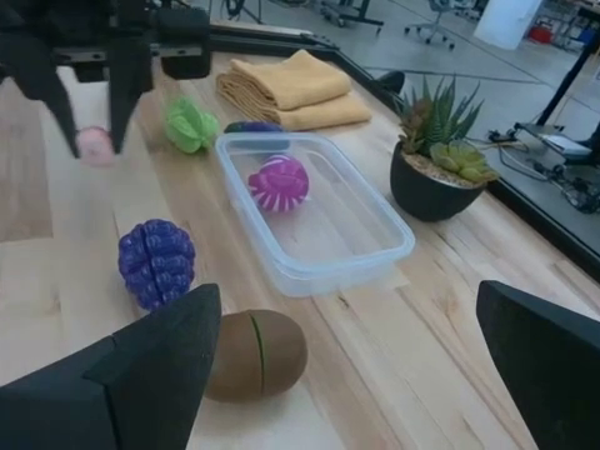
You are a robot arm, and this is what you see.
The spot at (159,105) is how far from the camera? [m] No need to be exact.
I'd say 0.49 m.

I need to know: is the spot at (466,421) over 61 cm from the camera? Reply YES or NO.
NO

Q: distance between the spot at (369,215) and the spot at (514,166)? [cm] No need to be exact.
Just about 292 cm.

